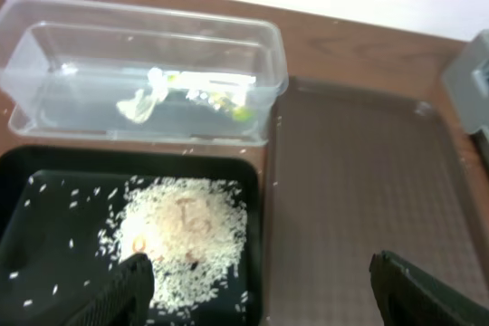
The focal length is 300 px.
1. The black tray located at <19, 234>, left of the hand or right of it?
left
2. How far back from the lens is the black tray located at <19, 234> in inches?
11.7
